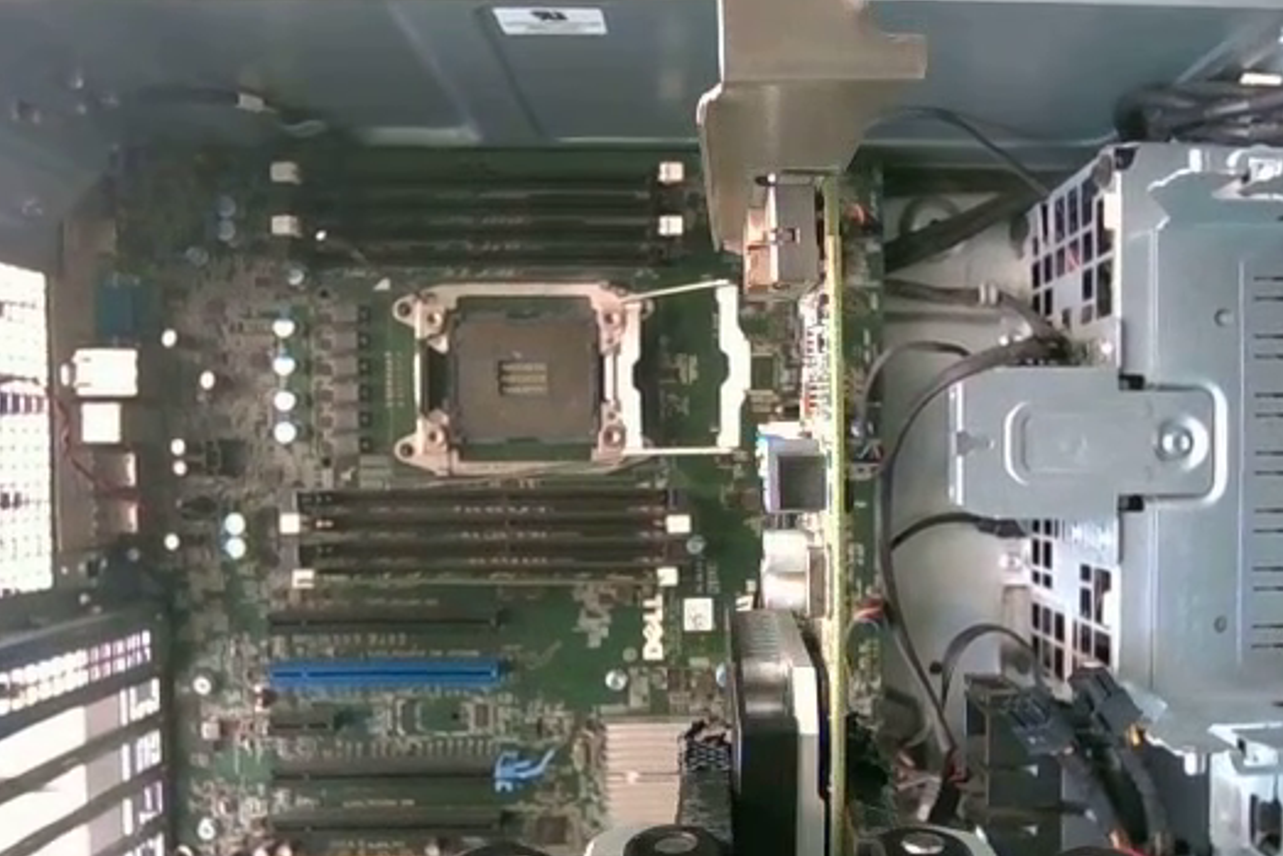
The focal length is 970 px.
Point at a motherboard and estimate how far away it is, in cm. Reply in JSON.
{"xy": [482, 440], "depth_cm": 38.3}
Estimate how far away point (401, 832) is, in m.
0.386
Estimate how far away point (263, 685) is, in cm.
38.5
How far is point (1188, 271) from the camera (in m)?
0.310
